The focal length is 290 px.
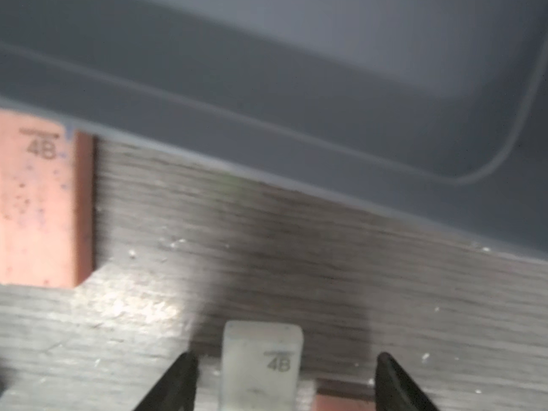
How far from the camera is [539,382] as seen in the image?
0.101 m

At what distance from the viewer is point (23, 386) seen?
4.03 inches

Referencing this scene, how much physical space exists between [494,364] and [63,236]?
0.146 m

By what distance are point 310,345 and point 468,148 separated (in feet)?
0.258

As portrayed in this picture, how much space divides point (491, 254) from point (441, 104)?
5.1 cm

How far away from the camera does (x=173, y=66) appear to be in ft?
0.264

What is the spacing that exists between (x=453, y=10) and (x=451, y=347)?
0.334 feet

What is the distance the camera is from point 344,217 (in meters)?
0.090

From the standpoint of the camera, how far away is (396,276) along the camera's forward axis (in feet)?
0.307

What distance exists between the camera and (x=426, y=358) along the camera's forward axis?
3.91 inches

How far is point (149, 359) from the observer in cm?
10.0

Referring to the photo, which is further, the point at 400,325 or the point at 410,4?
the point at 400,325

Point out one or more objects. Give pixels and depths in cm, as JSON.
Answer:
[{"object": "storage box", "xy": [338, 34], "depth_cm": 7.8}, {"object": "white eraser", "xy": [263, 387], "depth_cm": 9.4}]

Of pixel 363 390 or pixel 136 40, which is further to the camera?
pixel 363 390

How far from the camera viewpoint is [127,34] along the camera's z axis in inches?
3.12

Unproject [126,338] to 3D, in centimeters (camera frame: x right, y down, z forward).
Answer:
(-4.9, 4.1, 9.9)

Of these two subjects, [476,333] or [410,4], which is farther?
[476,333]

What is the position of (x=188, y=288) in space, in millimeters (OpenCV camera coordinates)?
(-27, 25, 95)
